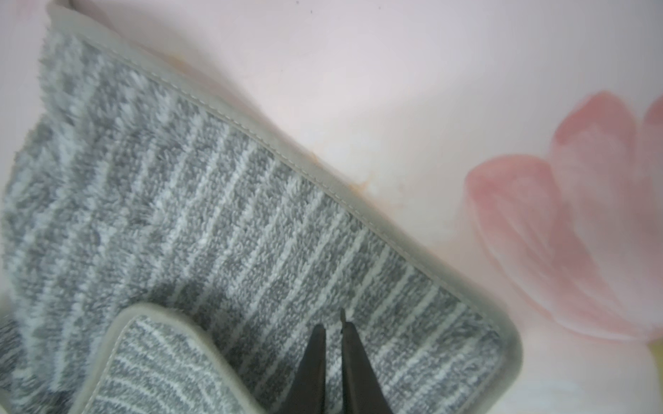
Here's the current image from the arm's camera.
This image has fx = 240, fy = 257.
camera depth of the point at (450, 297) = 0.110 m
the point at (231, 343) distance from lens = 0.119 m
the point at (486, 386) depth = 0.114 m
the point at (264, 31) z distance from camera = 0.113 m
estimated depth of the point at (91, 69) = 0.099 m
the point at (357, 126) distance from lens = 0.111 m
depth to the point at (133, 18) = 0.118 m
the point at (264, 31) ↔ the point at (486, 386) distance = 0.189 m
